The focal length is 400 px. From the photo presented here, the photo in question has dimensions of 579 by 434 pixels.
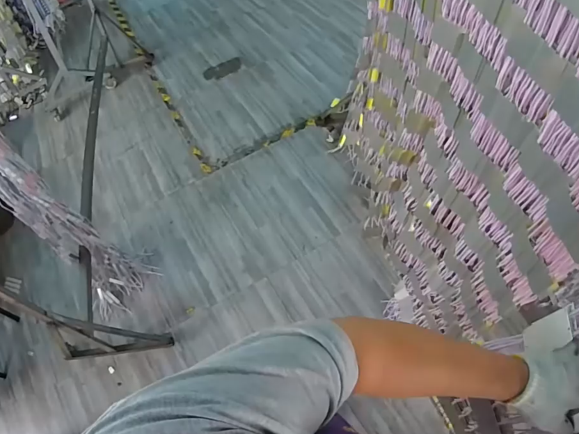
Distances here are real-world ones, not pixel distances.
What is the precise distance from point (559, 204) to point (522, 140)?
166mm

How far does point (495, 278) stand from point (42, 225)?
1302 millimetres

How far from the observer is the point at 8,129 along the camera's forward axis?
1.931 m

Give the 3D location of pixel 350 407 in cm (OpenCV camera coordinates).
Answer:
(22.3, 68.0, 128.0)

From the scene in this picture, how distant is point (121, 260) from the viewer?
1.467 m

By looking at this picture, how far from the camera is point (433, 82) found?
3.096 feet

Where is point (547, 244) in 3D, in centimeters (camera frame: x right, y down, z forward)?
(49.9, 5.7, 64.2)

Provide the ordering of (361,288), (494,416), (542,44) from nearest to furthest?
(494,416)
(542,44)
(361,288)

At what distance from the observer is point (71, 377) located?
1.325 m

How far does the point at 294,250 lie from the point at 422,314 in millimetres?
581

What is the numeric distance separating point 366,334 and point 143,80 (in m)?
2.228

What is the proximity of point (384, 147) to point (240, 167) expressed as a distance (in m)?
0.775

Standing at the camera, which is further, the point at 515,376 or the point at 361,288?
the point at 361,288

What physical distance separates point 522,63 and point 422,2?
395 mm

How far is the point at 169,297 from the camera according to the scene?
150.6 cm

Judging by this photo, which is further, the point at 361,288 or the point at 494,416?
the point at 361,288

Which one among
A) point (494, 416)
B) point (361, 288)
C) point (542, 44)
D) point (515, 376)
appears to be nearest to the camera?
point (515, 376)

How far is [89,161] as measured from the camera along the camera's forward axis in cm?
149.2

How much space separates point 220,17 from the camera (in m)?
2.402

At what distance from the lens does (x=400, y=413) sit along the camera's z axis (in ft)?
4.159

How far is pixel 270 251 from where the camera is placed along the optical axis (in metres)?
1.641

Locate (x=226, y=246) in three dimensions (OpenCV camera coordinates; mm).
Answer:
(-265, 123, 1641)

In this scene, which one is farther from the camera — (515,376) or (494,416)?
(494,416)
